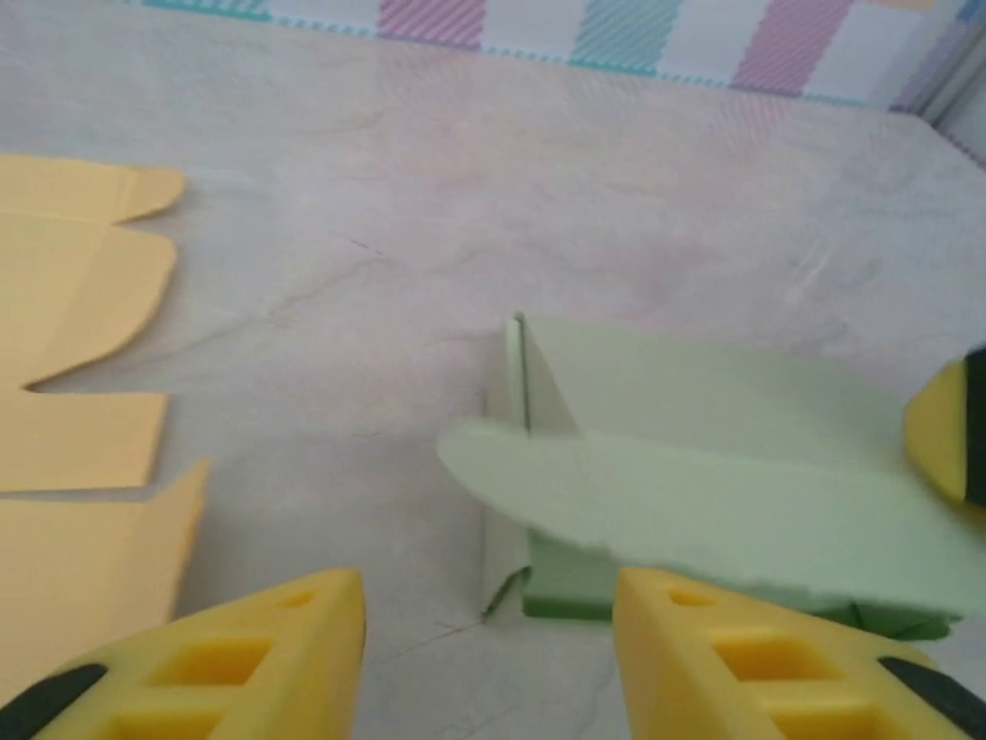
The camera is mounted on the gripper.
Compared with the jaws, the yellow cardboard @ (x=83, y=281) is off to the left.
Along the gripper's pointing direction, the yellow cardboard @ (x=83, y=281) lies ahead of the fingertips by 174 mm.
